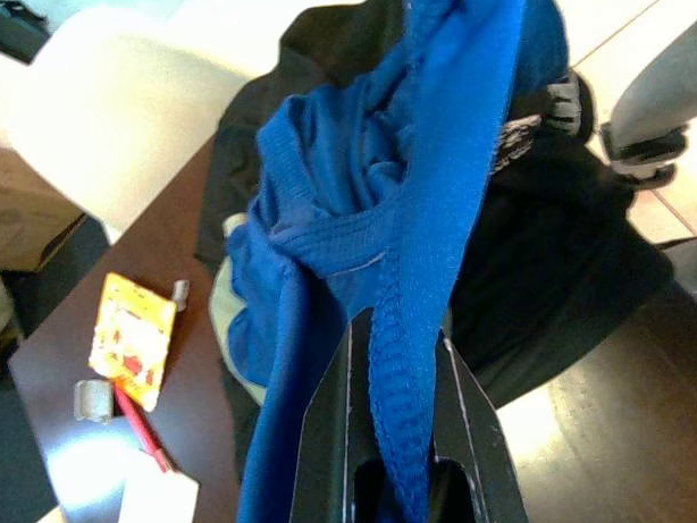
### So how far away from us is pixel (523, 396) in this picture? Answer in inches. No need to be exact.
14 in

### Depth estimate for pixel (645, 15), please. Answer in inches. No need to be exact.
36 in

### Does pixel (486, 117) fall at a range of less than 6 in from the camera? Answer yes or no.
Yes

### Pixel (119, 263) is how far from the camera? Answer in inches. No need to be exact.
23 in

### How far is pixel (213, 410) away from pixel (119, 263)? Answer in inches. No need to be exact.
9 in

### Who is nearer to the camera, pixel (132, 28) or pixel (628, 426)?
Pixel (628, 426)

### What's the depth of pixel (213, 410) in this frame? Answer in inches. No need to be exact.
20 in

